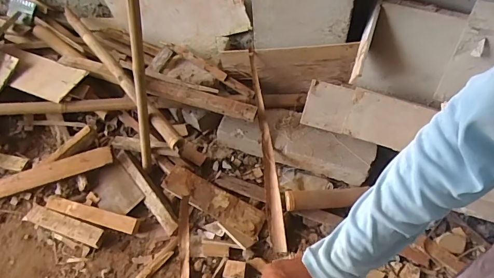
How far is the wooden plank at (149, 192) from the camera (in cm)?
138.4
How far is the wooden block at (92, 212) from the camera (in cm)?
134.8
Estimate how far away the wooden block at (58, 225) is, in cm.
135.0
